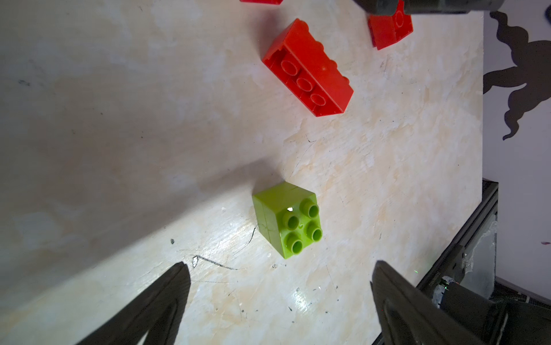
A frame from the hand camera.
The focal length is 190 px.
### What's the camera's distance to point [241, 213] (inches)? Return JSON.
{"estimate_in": 5.7}

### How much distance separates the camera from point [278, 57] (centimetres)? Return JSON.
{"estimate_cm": 13.8}

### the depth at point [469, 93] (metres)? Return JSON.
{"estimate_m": 0.329}

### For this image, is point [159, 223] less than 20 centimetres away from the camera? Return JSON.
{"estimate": true}

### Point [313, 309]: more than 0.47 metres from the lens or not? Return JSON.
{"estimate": false}

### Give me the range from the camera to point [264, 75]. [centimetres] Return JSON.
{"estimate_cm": 14.4}

